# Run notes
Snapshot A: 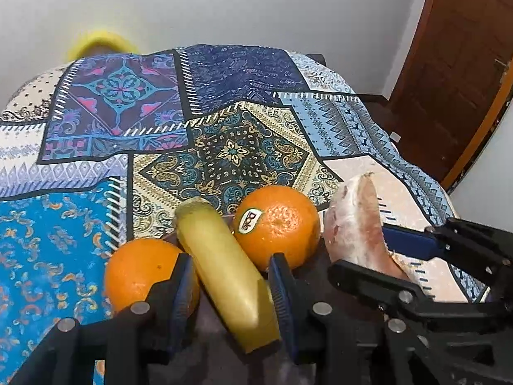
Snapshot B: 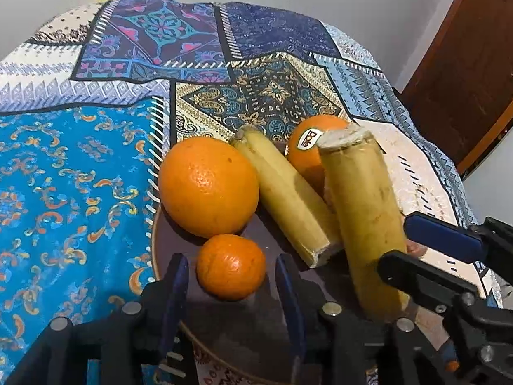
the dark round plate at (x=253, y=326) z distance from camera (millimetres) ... 127
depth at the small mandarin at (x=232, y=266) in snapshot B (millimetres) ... 114
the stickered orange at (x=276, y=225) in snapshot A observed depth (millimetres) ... 168
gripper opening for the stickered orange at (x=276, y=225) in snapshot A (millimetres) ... 61
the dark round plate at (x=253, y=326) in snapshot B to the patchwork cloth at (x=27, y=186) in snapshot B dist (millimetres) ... 186
